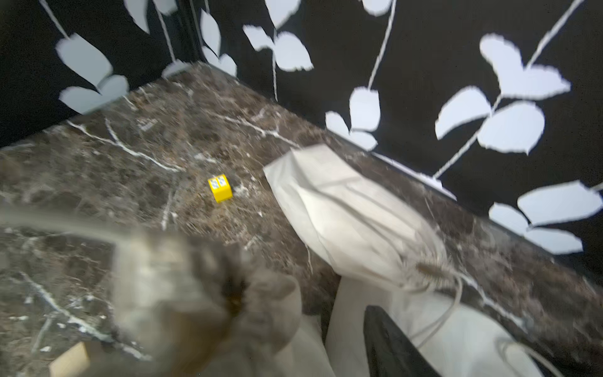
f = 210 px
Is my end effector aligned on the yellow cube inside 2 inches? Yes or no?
No

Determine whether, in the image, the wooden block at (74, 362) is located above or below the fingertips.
Below

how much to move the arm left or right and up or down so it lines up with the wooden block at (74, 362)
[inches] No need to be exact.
Left 9 inches / down 6 inches

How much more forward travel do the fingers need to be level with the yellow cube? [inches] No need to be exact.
11 inches

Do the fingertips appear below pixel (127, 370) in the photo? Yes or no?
No

